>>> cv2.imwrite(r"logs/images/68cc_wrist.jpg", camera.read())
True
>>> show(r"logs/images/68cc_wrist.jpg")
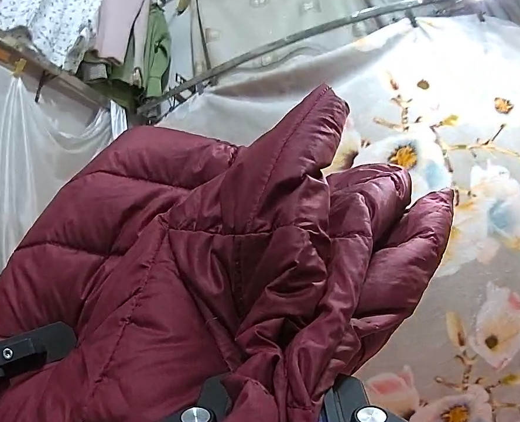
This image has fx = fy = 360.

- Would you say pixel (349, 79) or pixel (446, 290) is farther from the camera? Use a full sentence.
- Between pixel (349, 79) and pixel (446, 290), the one lying at greater depth is pixel (349, 79).
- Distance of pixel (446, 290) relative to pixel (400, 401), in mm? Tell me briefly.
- The Euclidean distance from pixel (400, 401) to pixel (446, 290) measures 278 millimetres.
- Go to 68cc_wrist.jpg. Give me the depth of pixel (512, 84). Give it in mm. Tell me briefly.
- The camera sees pixel (512, 84) at a depth of 731 millimetres.
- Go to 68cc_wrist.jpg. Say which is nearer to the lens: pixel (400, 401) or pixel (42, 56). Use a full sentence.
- Measured from the camera, the closer of pixel (400, 401) and pixel (42, 56) is pixel (400, 401).
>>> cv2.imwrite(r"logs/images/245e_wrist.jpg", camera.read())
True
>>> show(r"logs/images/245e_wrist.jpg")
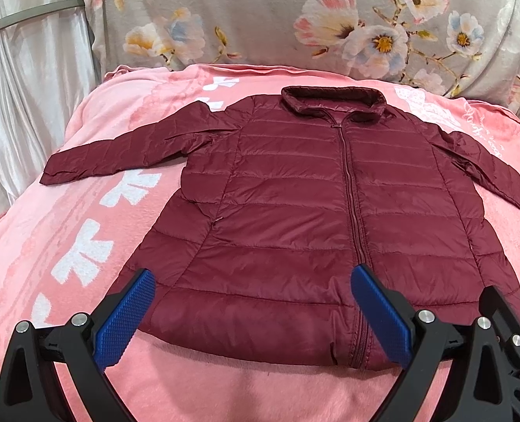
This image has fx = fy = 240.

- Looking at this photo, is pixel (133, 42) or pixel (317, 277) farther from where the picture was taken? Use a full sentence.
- Between pixel (133, 42) and pixel (317, 277), the one lying at greater depth is pixel (133, 42).
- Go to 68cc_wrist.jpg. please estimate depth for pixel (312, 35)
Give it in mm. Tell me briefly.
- Pixel (312, 35) is at a depth of 1005 millimetres.
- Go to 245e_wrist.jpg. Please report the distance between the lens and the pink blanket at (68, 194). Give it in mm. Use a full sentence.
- The estimated depth of the pink blanket at (68, 194) from the camera is 371 millimetres.
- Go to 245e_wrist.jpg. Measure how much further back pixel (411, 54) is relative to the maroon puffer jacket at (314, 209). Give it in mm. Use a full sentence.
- Pixel (411, 54) is farther from the camera than the maroon puffer jacket at (314, 209) by 224 millimetres.
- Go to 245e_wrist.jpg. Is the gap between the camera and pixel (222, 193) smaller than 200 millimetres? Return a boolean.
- false
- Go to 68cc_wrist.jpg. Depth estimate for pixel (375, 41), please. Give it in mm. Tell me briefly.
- Looking through the camera, pixel (375, 41) is about 879 millimetres away.
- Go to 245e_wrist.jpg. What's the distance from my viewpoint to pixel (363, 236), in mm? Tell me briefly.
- The camera is separated from pixel (363, 236) by 258 millimetres.
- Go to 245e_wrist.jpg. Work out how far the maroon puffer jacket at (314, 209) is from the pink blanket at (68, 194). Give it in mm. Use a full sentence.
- Going straight from the maroon puffer jacket at (314, 209) to the pink blanket at (68, 194) covers 462 millimetres.
